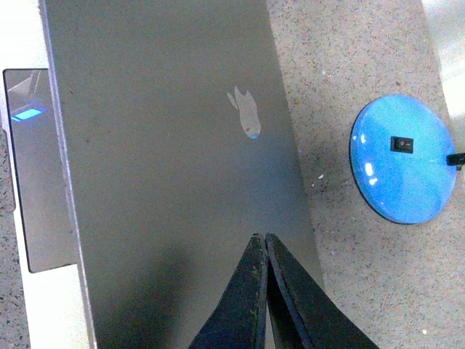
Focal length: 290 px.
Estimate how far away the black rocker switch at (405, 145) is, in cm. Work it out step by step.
Real size ≈ 2.1 cm
Edge pixels: (391, 145), (413, 145)
Size in pixels = 413 - 391 = 22 px
Depth = focal length * real size / size in pixels = 290 * 2.1 / 22 = 27.7 cm
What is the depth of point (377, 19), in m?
0.33
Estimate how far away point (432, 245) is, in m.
0.31
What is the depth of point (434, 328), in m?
0.30
